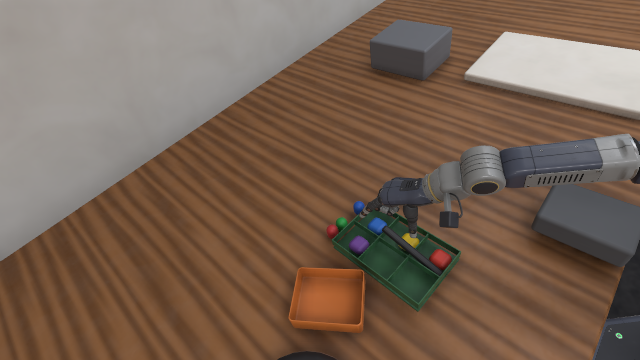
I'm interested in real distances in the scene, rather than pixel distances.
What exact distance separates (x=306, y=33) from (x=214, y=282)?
180.3 centimetres

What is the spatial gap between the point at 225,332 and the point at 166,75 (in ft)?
4.30

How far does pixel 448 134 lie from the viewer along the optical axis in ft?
3.71

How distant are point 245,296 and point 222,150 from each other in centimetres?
61.3

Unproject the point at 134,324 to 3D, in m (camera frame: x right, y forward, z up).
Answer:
(-0.459, 0.847, -0.357)

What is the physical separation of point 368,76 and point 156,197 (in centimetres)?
96.3

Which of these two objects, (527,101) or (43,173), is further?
(43,173)

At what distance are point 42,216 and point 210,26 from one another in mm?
1156

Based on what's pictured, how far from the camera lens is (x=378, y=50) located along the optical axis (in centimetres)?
141.7

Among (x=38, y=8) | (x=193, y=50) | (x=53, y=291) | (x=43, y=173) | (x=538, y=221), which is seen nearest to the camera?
(x=538, y=221)

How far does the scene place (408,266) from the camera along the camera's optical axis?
0.83 metres

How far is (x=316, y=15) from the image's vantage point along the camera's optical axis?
7.270ft

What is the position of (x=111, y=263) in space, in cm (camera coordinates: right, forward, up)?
(-60.5, 99.3, -24.2)

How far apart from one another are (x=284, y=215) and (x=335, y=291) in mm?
289

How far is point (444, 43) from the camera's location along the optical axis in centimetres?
137.0

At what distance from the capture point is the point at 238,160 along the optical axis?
1.22 m

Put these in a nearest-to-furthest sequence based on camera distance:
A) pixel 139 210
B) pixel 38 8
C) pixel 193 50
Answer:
pixel 139 210
pixel 38 8
pixel 193 50

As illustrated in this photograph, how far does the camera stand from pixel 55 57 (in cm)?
130.3

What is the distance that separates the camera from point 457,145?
109.0cm

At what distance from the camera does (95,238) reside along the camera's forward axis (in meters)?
1.07

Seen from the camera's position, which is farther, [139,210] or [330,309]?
[139,210]

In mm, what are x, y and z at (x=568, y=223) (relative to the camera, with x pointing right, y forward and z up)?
(538, 741, -94)
